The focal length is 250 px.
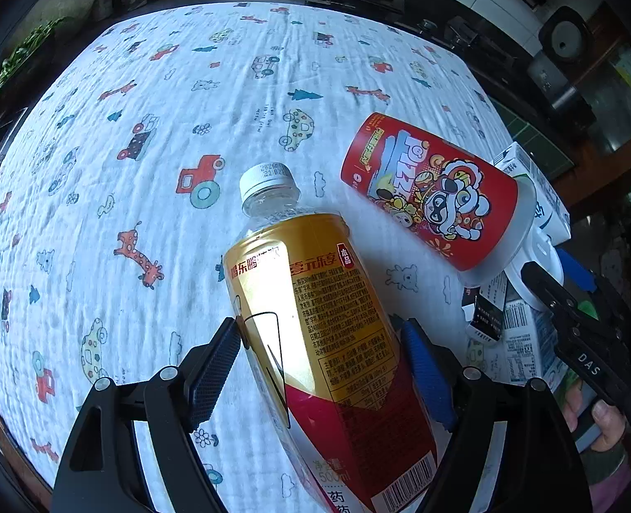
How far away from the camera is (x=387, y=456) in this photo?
0.07 meters

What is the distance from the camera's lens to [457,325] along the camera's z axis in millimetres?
171

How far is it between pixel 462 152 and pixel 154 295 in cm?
20.9

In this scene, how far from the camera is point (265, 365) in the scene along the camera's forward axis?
0.302ft

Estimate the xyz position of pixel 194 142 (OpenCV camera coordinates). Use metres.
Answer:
(-0.096, -0.090, 0.171)

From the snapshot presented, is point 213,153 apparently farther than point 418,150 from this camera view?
Yes

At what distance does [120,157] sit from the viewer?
154mm

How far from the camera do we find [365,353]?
0.09 meters

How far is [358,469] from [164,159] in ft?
0.73

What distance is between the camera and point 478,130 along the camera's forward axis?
0.26 m

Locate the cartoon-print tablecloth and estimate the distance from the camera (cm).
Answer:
(153, 194), 15.3 cm

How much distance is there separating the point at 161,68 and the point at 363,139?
0.26 meters

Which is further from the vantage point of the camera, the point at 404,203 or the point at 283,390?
the point at 404,203

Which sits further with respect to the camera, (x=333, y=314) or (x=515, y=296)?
(x=515, y=296)

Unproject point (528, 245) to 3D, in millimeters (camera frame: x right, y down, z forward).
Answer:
(174, -8, 154)

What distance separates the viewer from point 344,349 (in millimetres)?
88

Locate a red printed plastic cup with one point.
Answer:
(430, 194)

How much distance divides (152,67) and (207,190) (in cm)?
21.5

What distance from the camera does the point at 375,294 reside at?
0.10m
